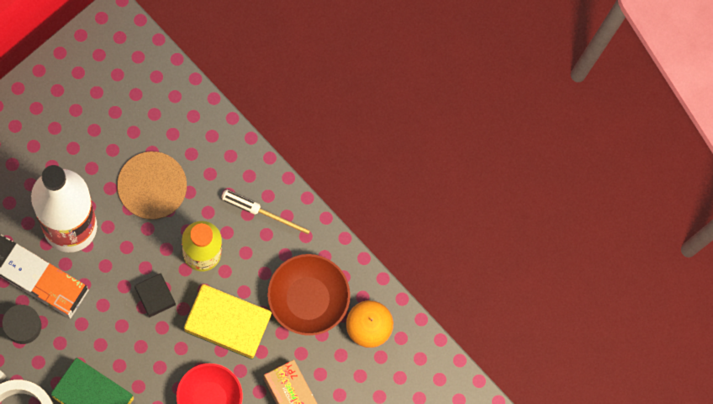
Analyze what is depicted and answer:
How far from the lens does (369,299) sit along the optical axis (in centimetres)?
275.0

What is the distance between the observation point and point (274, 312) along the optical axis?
2700mm

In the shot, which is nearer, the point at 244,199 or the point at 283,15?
the point at 244,199

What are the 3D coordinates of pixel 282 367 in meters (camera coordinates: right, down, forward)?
(-0.103, 0.229, 2.679)

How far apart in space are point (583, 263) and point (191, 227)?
1.06 m

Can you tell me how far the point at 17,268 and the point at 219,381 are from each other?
12.70 inches

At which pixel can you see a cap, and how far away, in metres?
(22, 324), 2.675 metres

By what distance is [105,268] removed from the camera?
2.73m

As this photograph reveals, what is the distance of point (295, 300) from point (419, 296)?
2.449ft

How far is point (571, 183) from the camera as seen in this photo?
3524 mm

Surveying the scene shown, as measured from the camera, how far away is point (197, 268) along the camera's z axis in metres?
2.72

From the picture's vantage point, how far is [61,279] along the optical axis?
8.817 ft

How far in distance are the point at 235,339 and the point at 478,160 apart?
3.148 ft

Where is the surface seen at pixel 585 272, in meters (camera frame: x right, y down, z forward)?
(0.414, 0.127, 3.489)

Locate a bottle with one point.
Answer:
(64, 209)

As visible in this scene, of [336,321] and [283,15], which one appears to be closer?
[336,321]

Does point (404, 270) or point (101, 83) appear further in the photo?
point (404, 270)

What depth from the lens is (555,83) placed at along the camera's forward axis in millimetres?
3564

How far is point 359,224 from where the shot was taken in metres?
3.48
